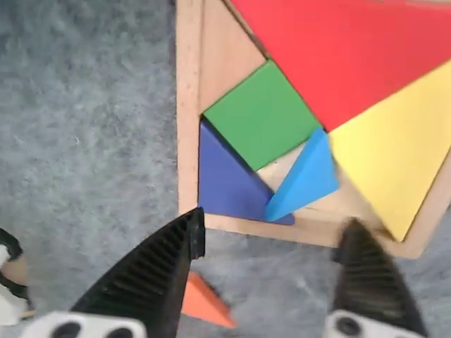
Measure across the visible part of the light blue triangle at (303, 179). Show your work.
Actual size ~ 2.1 cm
Endpoints: (289, 171), (327, 194)
Size in the image = sqrt((327 - 289)**2 + (194 - 171)**2) = 44 px
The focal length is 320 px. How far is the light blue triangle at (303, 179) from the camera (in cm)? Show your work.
Depth = focal length * actual size / size in the image = 320 * 2.1 / 44 = 15.3 cm
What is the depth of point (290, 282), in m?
0.20
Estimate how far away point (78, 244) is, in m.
0.20
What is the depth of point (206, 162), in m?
0.15
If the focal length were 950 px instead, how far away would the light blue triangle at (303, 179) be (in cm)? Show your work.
Depth = focal length * actual size / size in the image = 950 * 2.1 / 44 = 45.3 cm
